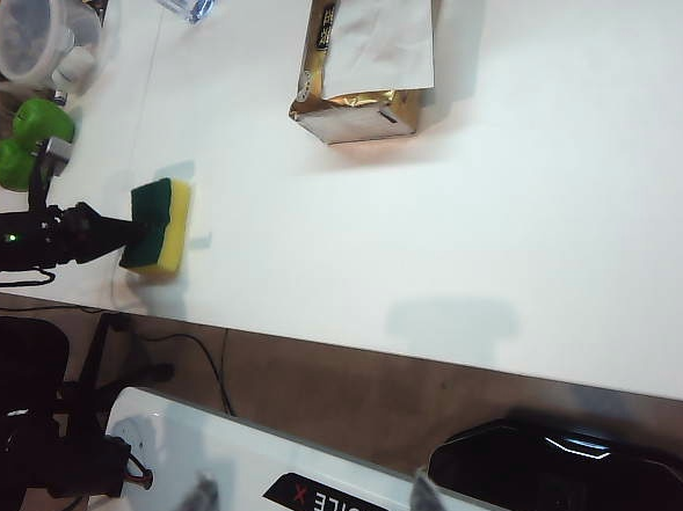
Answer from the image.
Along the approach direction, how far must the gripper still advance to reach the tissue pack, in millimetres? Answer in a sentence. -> Moving straight along its axis, the tool tip reaches the level of the tissue pack after 350 mm.
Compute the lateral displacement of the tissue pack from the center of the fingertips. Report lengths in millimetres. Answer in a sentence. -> The lateral shift required before the jaws line up with the tissue pack is 6 mm to the right.
